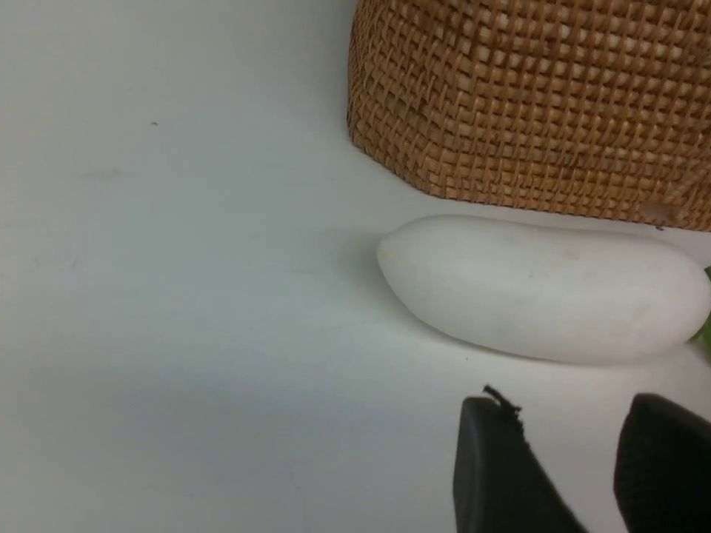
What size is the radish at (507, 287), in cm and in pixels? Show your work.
Real size ≈ 12.2 cm
Edges: (384, 273), (710, 311)
Size in pixels = sqrt((710 - 384)^2 + (311 - 273)^2) = 328 px
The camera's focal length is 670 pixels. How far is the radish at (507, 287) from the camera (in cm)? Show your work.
Depth = focal length * real size / size in pixels = 670 * 12.2 / 328 = 24.9 cm
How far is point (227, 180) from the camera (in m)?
0.325
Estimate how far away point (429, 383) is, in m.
0.258
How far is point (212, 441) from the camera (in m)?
0.226
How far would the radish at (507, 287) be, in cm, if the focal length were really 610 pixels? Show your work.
Depth = focal length * real size / size in pixels = 610 * 12.2 / 328 = 22.7 cm
